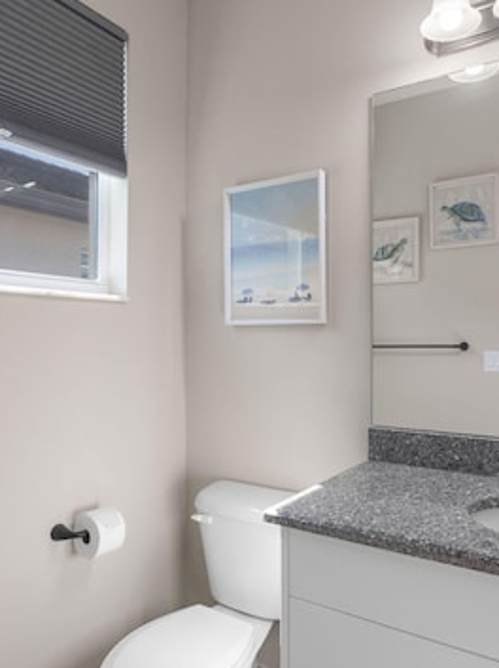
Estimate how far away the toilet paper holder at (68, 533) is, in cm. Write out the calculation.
Opposite edges: (49, 533), (90, 534)
Real size ≈ 12.2 cm
Size in pixels = sqrt((90 - 49)^2 + (534 - 533)^2) = 41 px
Focal length ≈ 520 px
Distance from the camera = focal length * real size / size in pixels = 520 * 12.2 / 41 = 154.7 cm
